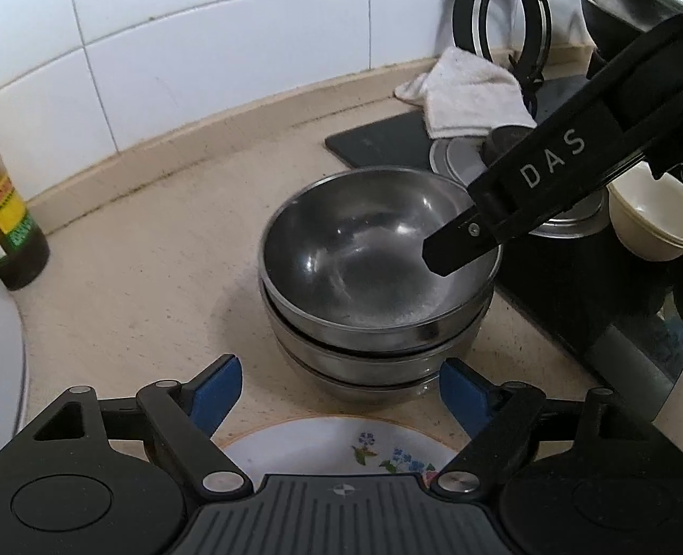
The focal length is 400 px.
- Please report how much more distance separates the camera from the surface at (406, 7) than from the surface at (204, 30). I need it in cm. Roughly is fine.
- Around 11 cm.
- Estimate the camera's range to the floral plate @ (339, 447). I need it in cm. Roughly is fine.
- Around 19 cm.
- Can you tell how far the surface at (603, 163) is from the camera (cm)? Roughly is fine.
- Around 7 cm.
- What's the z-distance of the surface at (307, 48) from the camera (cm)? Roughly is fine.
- Around 41 cm.
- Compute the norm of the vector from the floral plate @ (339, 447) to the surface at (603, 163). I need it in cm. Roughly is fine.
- Around 17 cm.
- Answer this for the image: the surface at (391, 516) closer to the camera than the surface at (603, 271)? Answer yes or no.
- Yes.
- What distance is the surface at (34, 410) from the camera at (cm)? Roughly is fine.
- Around 22 cm.
